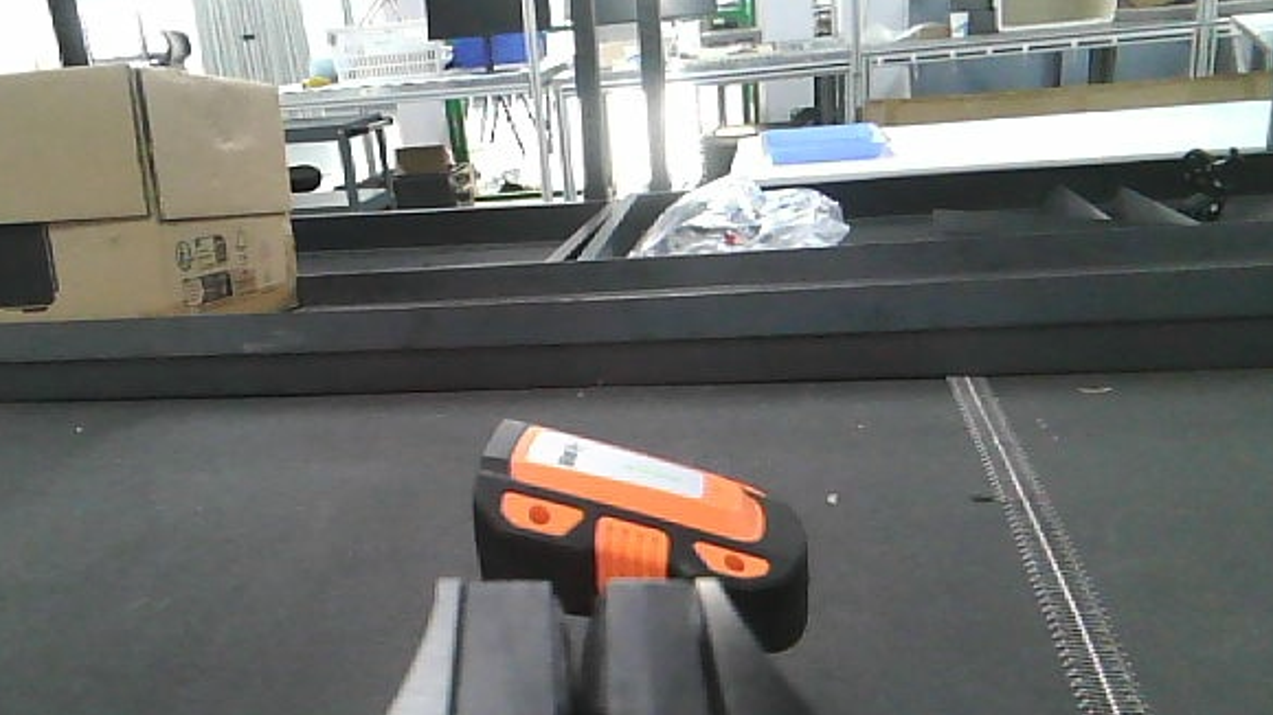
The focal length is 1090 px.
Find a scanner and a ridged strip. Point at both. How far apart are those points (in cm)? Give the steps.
Scanner: at (644, 520), depth ≈ 31.6 cm
Ridged strip: at (1069, 599), depth ≈ 54.2 cm
Difference across the image ≈ 23.4 cm
Depth difference = 54.2 - 31.6 = 22.6 cm
Straight-line distance = sqrt(difference across the image^2 + depth difference^2) = sqrt(23.4^2 + 22.6^2) = 32.5 cm
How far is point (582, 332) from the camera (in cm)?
88.6
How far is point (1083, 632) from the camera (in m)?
0.52
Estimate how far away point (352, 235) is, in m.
1.82
